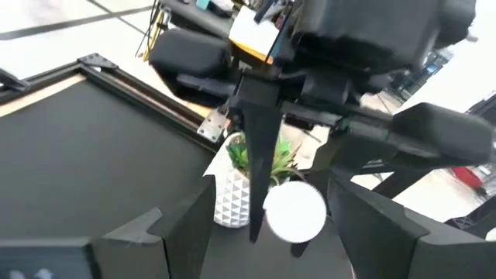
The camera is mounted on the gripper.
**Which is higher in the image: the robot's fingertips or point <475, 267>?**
the robot's fingertips

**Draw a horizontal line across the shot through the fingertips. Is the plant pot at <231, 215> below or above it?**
below

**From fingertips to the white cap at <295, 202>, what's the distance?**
12 millimeters

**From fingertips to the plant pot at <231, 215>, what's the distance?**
338 millimeters

